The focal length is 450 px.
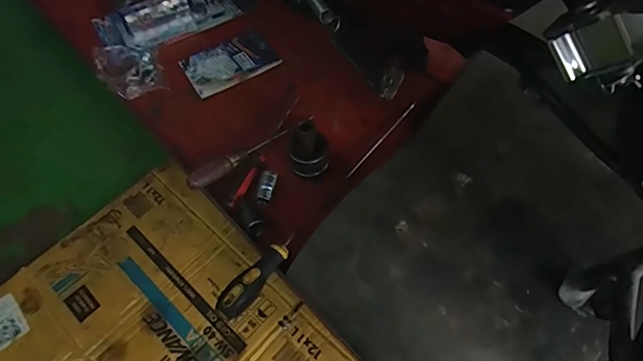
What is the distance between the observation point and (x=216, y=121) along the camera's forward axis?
26.61 inches

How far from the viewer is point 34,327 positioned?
2.146 feet

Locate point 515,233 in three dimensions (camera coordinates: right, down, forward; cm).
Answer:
(23.0, 6.3, 53.5)

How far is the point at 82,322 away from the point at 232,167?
0.321 meters

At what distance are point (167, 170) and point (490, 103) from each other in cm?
54.0

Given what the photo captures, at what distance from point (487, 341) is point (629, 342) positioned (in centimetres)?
12.1

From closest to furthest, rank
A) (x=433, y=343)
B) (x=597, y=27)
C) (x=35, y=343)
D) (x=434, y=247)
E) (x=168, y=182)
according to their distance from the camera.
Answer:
(x=597, y=27) < (x=433, y=343) < (x=434, y=247) < (x=35, y=343) < (x=168, y=182)

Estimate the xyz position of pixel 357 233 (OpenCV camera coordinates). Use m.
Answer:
(0.040, 0.059, 0.496)

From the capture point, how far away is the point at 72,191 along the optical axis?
954mm

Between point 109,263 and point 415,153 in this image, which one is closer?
point 415,153

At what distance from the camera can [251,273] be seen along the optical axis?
0.482 meters

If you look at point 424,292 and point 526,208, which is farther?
point 526,208

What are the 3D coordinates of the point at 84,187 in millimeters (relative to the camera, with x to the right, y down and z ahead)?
(-513, 15, 977)

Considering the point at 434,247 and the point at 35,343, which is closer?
the point at 434,247

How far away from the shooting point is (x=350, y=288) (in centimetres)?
48.6

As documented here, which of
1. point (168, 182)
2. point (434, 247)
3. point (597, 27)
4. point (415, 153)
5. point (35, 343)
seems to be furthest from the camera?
point (168, 182)

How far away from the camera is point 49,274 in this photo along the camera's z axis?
2.268 ft

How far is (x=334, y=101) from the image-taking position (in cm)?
65.9

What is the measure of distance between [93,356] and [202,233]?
0.726 feet

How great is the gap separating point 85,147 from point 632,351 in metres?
0.931

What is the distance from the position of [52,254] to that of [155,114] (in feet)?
0.885

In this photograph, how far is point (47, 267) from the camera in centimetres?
68.8

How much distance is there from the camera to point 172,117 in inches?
26.83
